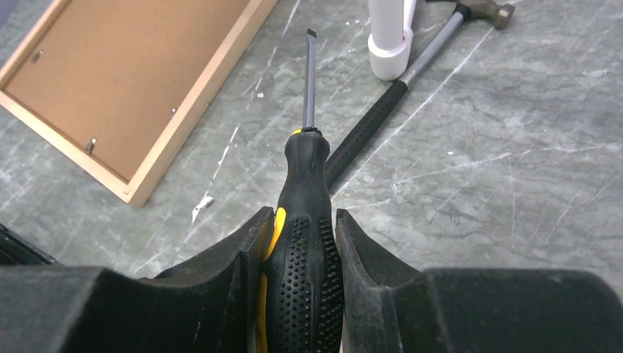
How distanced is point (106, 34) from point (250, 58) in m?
0.231

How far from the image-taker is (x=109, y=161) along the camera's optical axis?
0.366 metres

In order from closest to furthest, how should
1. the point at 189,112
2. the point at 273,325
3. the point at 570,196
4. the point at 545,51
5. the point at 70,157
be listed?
the point at 273,325, the point at 570,196, the point at 545,51, the point at 189,112, the point at 70,157

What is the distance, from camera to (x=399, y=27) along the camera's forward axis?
244mm

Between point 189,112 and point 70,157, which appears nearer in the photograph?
point 189,112

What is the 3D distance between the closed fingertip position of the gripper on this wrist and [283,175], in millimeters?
167

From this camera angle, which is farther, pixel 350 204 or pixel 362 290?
pixel 350 204

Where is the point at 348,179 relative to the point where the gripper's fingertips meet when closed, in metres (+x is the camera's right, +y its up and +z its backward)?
(0.035, 0.015, -0.145)

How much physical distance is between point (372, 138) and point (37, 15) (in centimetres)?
58.0

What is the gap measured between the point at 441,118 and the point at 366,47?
0.360 ft

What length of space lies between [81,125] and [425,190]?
0.416 m

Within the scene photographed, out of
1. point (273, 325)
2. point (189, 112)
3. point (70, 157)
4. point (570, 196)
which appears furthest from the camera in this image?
point (70, 157)

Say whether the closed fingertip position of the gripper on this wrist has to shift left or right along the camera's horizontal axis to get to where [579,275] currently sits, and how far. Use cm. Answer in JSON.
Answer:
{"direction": "right", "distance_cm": 3.3}

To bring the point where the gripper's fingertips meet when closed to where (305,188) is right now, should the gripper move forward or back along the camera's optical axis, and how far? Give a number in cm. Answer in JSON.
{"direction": "back", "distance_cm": 2.2}

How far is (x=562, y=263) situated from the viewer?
0.234m

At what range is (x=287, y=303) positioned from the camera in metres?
0.098

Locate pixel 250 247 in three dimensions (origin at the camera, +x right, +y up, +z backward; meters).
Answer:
(-0.020, -0.022, -0.097)

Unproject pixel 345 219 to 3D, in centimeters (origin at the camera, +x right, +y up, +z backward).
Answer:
(1.1, -1.7, -12.4)

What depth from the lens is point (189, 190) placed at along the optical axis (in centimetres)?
33.7

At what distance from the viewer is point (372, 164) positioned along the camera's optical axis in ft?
0.960

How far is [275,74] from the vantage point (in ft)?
1.145

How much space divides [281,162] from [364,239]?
0.224m

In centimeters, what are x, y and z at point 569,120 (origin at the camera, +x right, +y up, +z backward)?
(20.7, 4.4, -26.0)

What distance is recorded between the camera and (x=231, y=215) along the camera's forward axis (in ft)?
1.035

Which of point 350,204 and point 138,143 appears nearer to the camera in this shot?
point 350,204

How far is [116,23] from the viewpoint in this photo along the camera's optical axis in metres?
0.431

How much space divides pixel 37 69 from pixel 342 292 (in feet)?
1.879
